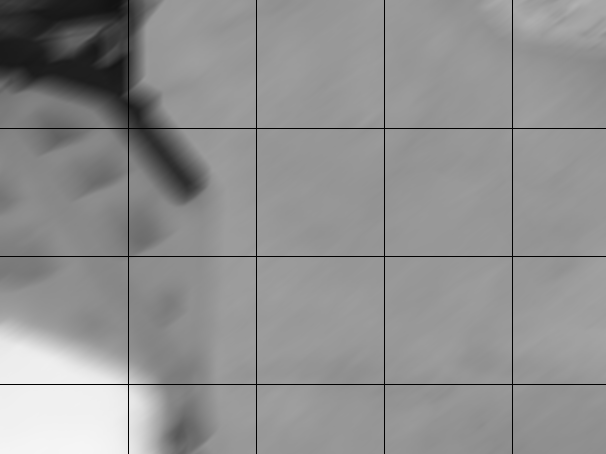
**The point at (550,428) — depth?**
Roughly 0.322 m.

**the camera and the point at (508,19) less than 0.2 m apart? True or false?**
False.

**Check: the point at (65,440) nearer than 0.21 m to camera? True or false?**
True.

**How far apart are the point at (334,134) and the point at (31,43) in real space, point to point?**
They're about 0.326 m apart.

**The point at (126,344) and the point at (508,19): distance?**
About 0.325 m.

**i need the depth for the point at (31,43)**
Roughly 0.140 m.

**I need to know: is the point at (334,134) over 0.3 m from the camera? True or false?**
True.

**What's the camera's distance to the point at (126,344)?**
I'd estimate 0.102 m.

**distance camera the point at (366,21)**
Depth: 0.477 m.

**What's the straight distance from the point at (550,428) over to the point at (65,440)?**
Just about 0.256 m.

